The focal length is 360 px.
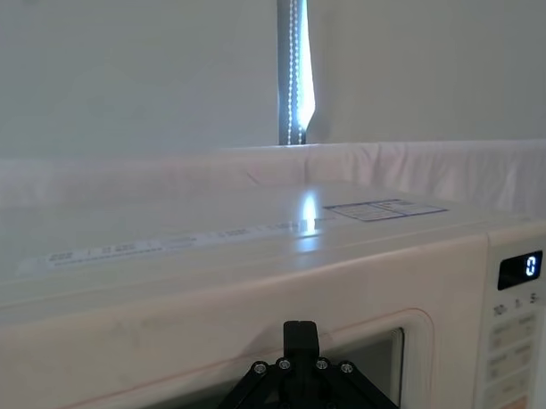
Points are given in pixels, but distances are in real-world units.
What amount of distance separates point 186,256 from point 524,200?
0.856 m

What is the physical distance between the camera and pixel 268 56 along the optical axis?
0.736 metres

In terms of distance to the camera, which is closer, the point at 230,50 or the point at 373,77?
the point at 230,50

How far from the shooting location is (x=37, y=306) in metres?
0.148

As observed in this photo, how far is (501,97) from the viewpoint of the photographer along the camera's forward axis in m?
0.933

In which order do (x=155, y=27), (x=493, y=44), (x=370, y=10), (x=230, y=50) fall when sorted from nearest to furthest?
(x=155, y=27)
(x=230, y=50)
(x=370, y=10)
(x=493, y=44)

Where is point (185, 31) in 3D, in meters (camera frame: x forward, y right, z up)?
(0.672, -0.167, 0.330)

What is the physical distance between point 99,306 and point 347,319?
4.97 inches

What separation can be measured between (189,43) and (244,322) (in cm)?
64.4

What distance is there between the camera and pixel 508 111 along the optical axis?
0.951 metres

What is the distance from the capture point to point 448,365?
244 mm

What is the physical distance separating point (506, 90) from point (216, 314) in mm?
1071

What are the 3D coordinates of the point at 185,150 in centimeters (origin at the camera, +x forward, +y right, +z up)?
(70.5, -17.4, 10.8)

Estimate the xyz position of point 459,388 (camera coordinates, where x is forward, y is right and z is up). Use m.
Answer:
(0.255, 0.137, -0.136)

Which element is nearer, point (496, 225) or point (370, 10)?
point (496, 225)

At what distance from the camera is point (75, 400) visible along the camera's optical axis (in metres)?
0.142

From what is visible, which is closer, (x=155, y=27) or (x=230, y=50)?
(x=155, y=27)

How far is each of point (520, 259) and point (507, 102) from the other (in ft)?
2.886

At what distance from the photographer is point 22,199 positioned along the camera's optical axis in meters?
0.405

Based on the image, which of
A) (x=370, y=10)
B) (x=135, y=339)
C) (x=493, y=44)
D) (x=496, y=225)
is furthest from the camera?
(x=493, y=44)

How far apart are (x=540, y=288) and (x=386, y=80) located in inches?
25.96

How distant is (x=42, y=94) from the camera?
603 millimetres

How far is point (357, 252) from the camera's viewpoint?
209mm
